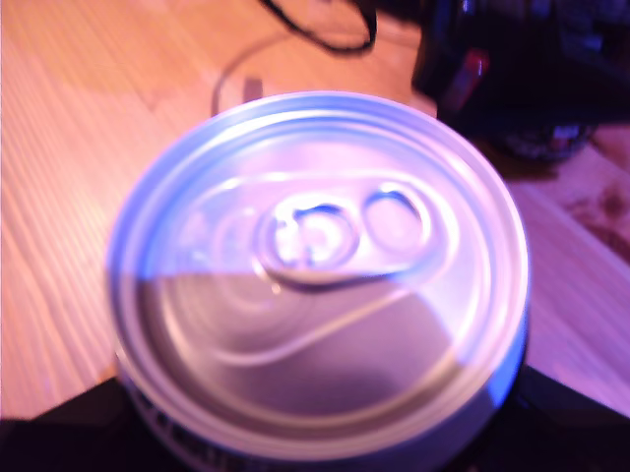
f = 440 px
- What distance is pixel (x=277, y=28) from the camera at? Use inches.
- About 11.8 in.
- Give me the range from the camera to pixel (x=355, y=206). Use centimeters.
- It's 8.5 cm away.
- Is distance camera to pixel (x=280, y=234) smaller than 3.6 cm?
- nope
